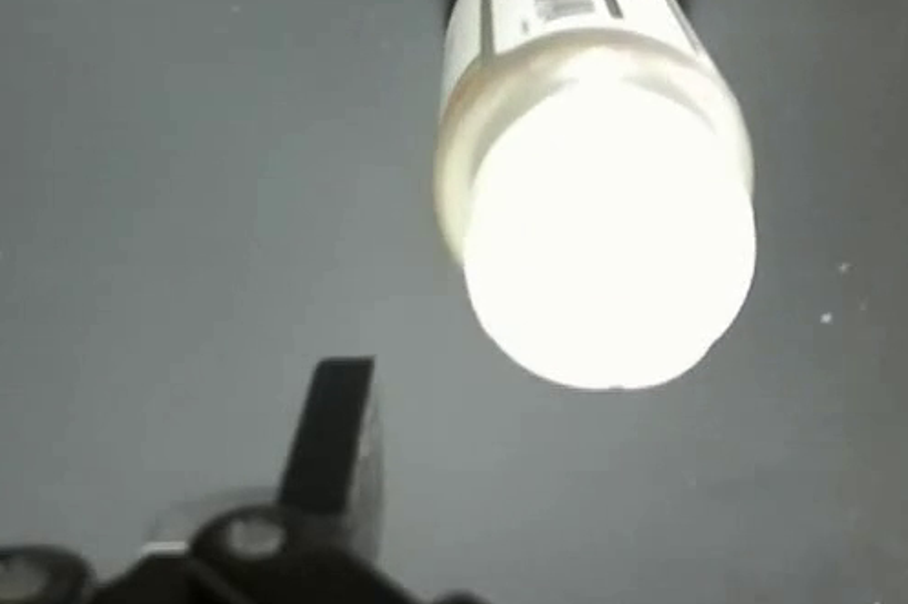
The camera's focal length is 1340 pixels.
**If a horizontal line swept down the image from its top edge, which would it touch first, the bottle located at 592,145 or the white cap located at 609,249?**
the bottle

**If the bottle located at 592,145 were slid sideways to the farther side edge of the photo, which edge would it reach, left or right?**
left

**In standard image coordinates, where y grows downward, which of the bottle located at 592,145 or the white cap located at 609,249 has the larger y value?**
the white cap

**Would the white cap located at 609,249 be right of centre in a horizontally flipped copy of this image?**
no

